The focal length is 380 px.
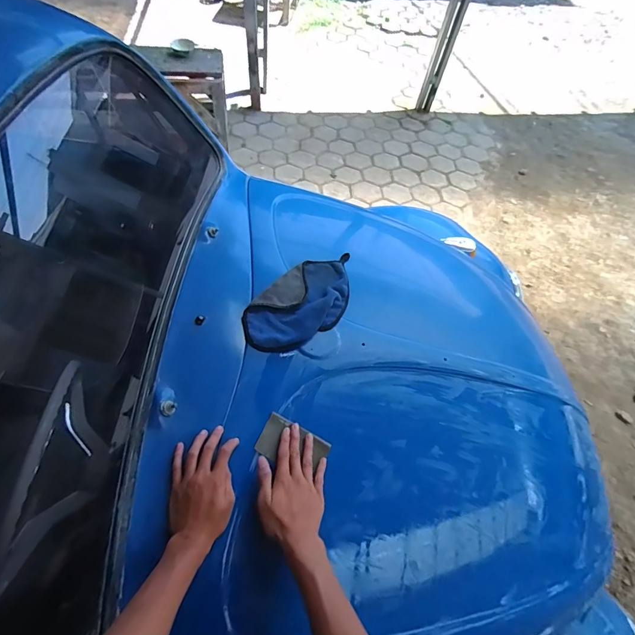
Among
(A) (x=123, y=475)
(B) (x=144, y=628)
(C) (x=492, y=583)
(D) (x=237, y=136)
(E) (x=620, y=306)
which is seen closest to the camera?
(B) (x=144, y=628)

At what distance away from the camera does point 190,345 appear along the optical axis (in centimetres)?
67.2

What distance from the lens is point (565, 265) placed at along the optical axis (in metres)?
2.244

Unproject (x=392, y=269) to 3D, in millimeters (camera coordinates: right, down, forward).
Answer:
(181, -120, 925)

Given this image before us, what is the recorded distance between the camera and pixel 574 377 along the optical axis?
1.840 metres

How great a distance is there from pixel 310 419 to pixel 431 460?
23.0 cm

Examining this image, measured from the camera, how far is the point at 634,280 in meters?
2.195

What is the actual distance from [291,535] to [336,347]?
1.088 ft

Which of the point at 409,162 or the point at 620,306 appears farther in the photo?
the point at 409,162

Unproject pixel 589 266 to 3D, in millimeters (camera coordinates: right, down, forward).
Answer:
(1581, -304, 2259)

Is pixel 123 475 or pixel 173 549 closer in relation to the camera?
pixel 173 549

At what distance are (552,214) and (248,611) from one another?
2.747 meters

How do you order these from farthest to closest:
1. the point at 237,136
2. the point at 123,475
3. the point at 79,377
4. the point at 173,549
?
the point at 237,136, the point at 79,377, the point at 123,475, the point at 173,549

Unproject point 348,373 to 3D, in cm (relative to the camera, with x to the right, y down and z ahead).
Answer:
(5.8, 10.5, 72.8)

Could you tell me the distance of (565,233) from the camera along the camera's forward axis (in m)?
2.392

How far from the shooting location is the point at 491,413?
798 millimetres

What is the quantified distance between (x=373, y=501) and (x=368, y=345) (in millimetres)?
280

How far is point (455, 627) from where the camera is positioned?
60.9 cm

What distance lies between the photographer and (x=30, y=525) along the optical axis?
0.612 meters

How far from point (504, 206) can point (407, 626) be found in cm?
249.3

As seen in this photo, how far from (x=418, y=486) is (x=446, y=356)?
269mm

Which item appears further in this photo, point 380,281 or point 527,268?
point 527,268

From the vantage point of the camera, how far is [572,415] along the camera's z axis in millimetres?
1002
